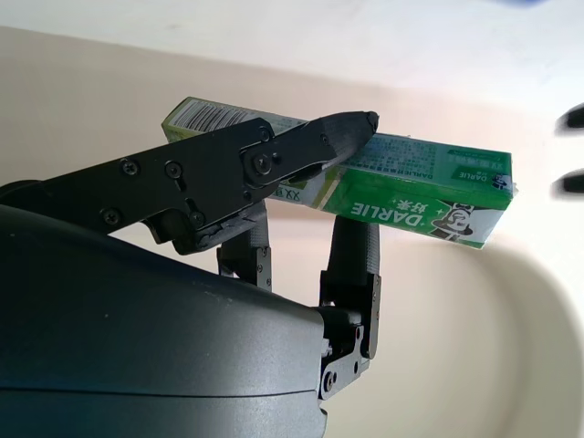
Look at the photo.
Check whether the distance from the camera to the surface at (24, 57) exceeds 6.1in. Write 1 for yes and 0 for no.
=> 1
